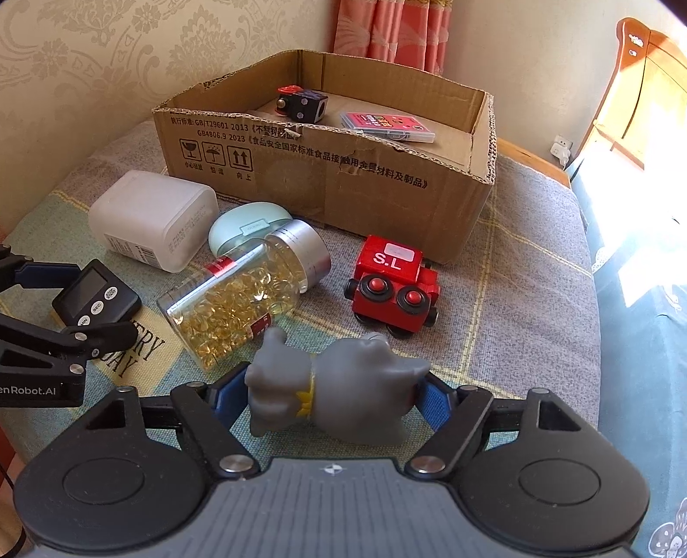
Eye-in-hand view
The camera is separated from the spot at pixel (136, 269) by 19.9 cm.
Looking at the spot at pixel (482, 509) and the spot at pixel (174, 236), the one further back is the spot at pixel (174, 236).
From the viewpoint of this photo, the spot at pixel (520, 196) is 30.5 cm away.
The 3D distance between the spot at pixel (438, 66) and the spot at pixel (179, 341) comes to 129.2 cm.
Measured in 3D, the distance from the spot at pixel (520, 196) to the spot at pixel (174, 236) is 32.7 cm.
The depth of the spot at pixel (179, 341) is 17.1 cm.
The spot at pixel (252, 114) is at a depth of 30.7 cm.
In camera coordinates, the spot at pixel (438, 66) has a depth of 101.7 cm.
